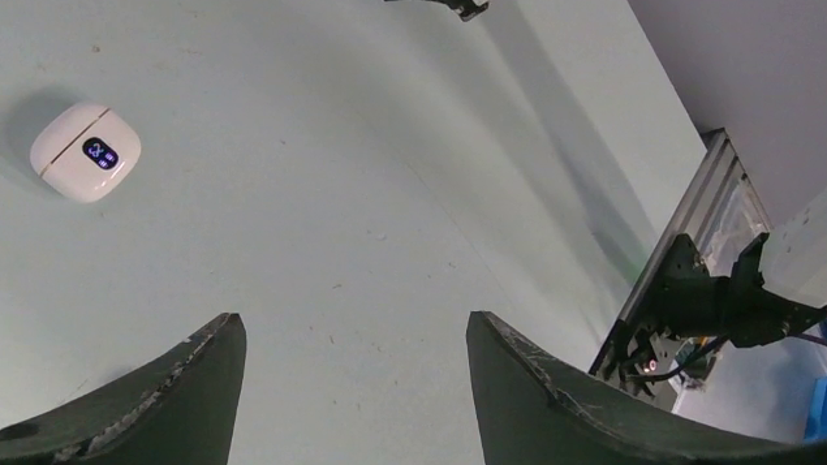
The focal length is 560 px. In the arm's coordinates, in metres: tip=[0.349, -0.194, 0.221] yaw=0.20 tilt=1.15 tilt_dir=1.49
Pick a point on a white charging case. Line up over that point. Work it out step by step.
White charging case: pixel (85, 151)
Spot straight below the gripper: (166, 346)
Error right in the picture ≈ -0.054 m
Error up in the picture ≈ 0.101 m
Picture right, in the arm's axes = (cos(yaw), sin(yaw)) = (cos(0.20), sin(0.20)) = (0.980, 0.199)
Picture up, in the arm's axes = (-sin(yaw), cos(yaw)) = (-0.199, 0.980)
Move = error right · picture right + error up · picture up = -0.054 · (0.980, 0.199) + 0.101 · (-0.199, 0.980) = (-0.073, 0.088) m
Target = tip + move = (0.349, -0.194) + (-0.073, 0.088) = (0.276, -0.106) m
Length of the move = √((-0.073)² + 0.088²) = 0.114 m
Lined up before moving (within 0.02 m)? 0.114 ≥ 0.02, so no
